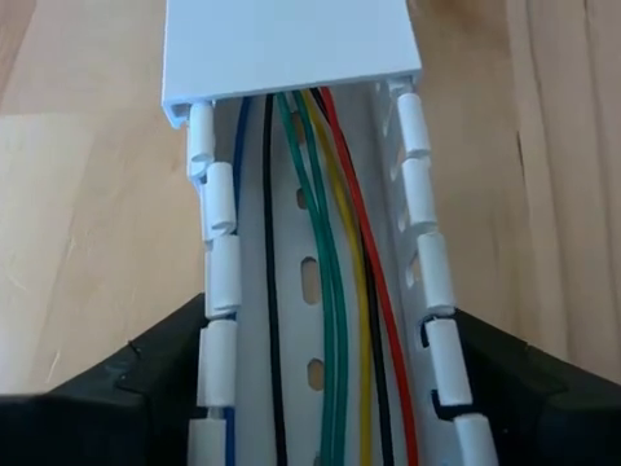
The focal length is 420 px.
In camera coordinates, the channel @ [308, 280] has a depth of 12.0 centimeters.
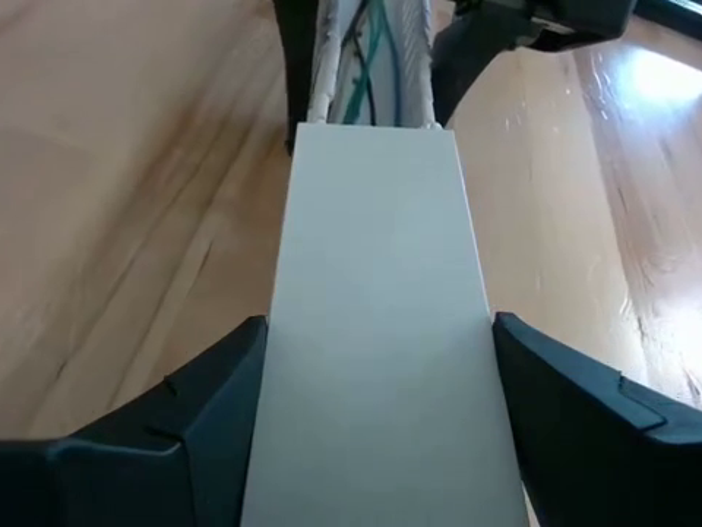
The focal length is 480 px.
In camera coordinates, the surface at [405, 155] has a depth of 13.0 centimeters.
